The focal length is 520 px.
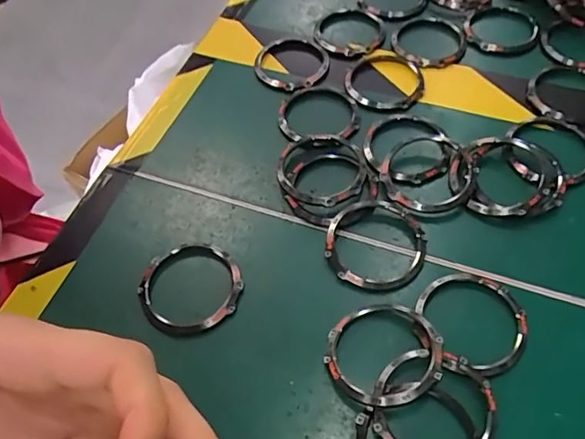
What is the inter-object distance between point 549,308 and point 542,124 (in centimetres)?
11.5

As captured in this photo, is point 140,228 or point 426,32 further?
point 426,32

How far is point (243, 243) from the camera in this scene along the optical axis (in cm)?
26.5

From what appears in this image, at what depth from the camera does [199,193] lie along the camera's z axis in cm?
28.2

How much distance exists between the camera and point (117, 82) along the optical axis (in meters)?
1.813

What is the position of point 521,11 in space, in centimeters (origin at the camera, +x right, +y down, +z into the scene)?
(15.3, -13.9, 34.9)

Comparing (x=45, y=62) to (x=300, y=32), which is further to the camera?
(x=45, y=62)

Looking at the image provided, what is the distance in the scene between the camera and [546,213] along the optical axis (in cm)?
25.9

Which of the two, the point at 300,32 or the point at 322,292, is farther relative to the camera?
the point at 300,32

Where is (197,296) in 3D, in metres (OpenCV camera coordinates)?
(-0.045, 0.036, 0.247)

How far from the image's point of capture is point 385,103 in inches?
12.27

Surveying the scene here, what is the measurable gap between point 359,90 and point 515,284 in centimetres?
14.6

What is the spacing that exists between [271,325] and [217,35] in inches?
8.45

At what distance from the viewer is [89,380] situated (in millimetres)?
172

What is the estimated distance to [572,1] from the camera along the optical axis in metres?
0.337

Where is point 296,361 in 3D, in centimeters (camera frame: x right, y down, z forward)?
(0.2, 6.2, 22.6)

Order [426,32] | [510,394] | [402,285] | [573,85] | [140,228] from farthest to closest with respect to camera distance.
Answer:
[426,32], [573,85], [140,228], [402,285], [510,394]

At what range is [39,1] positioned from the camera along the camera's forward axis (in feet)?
5.927

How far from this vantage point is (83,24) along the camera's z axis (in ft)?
6.155

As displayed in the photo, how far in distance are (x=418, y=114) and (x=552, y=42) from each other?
11.1 centimetres

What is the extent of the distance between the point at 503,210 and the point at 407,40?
5.73 inches

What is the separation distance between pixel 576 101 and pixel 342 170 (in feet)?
0.473

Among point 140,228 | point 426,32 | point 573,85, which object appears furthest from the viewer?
point 426,32
